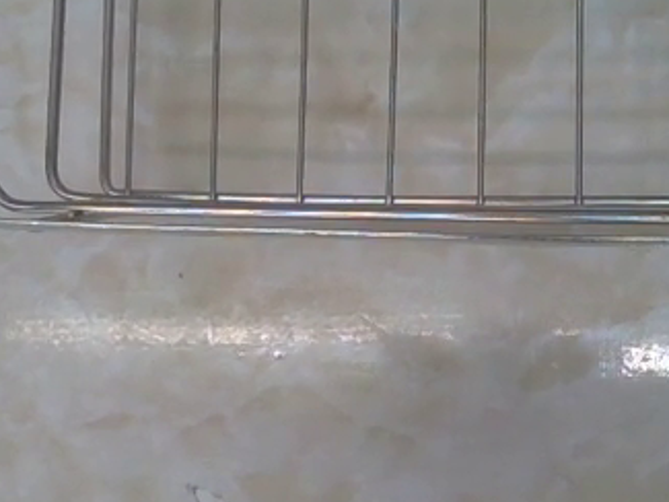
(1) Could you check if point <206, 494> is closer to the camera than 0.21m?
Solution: No.
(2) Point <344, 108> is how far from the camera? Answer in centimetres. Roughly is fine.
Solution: 29cm.
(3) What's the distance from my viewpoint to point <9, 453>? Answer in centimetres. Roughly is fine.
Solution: 31cm.
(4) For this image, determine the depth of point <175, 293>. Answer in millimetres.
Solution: 303mm.
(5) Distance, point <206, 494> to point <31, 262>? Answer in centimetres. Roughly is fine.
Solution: 11cm.
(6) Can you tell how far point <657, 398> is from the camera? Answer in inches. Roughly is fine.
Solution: 10in.
